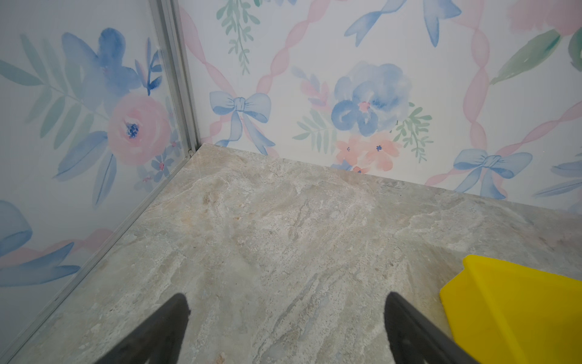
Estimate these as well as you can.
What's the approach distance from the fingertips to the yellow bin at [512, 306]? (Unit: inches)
Approximately 4.2 inches
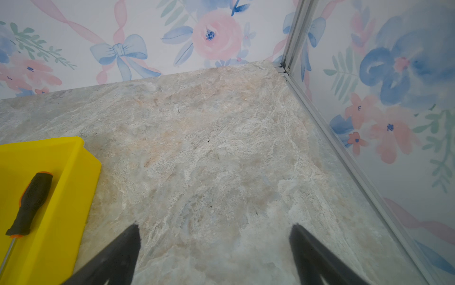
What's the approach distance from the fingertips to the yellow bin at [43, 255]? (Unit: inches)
Approximately 2.0 inches
